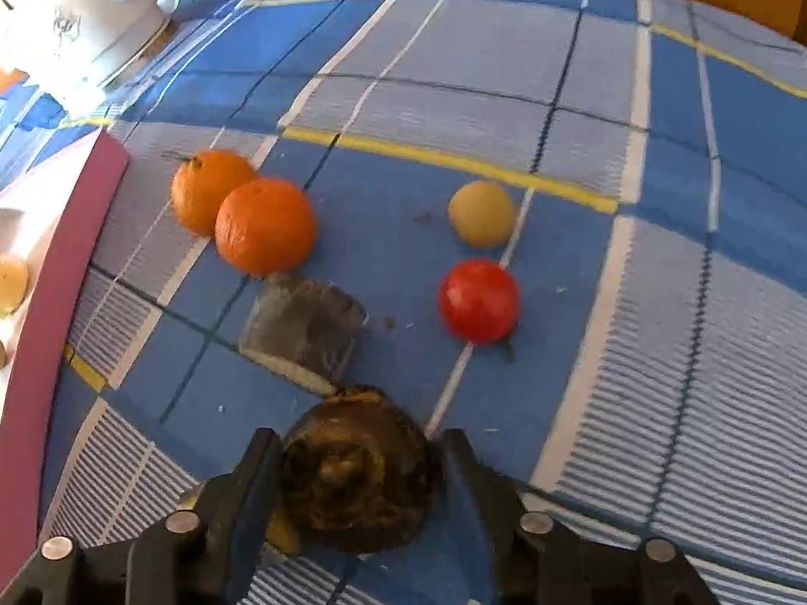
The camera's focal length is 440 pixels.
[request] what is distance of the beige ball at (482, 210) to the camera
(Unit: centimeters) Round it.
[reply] 14 centimeters
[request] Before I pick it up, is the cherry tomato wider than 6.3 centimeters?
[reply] Nope
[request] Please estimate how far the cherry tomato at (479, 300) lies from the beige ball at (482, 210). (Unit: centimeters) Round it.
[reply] 4 centimeters
